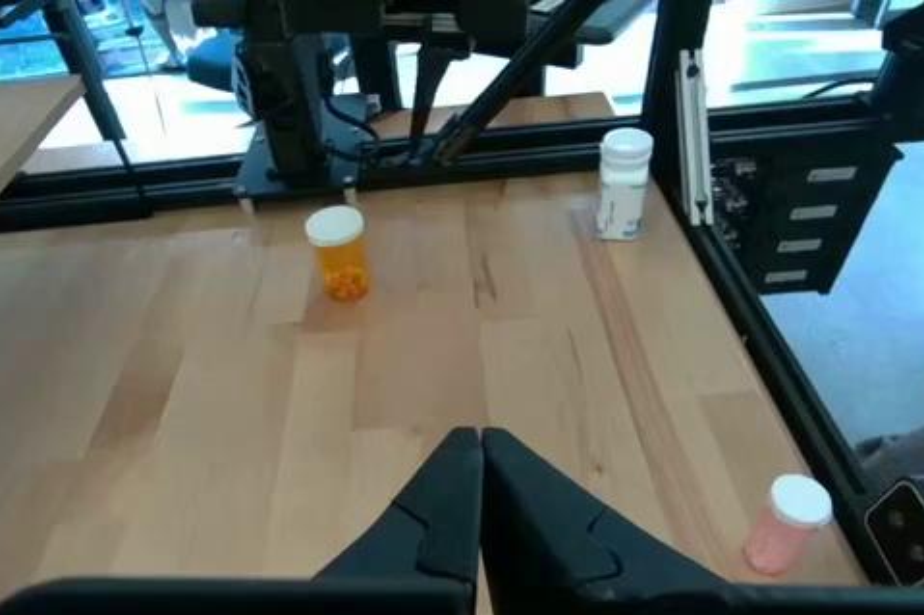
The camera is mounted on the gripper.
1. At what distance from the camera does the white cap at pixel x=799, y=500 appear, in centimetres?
Roughly 29.6 centimetres from the viewpoint.
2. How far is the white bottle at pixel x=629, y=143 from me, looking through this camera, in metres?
Its depth is about 0.501 metres.
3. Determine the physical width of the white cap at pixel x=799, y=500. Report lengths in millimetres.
Around 27 millimetres, I'd say.
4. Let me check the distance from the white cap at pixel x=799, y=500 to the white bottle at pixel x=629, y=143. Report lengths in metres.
I'd say 0.315 metres.
